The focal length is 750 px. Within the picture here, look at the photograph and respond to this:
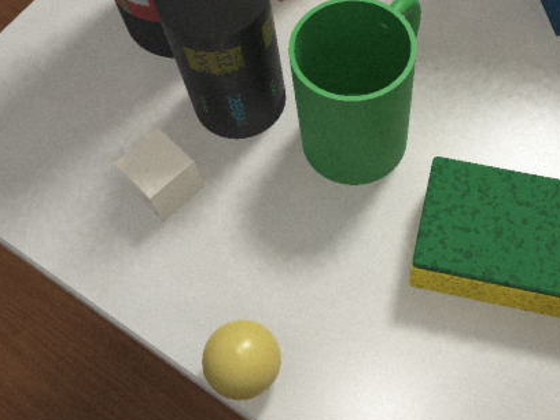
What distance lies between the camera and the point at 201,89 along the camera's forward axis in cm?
44.9

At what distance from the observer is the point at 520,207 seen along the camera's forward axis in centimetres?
41.3

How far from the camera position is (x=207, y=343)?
0.41 metres

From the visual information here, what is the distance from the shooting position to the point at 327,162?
1.495ft

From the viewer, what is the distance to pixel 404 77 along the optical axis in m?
0.39

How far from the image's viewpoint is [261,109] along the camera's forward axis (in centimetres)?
47.2

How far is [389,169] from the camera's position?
0.47m
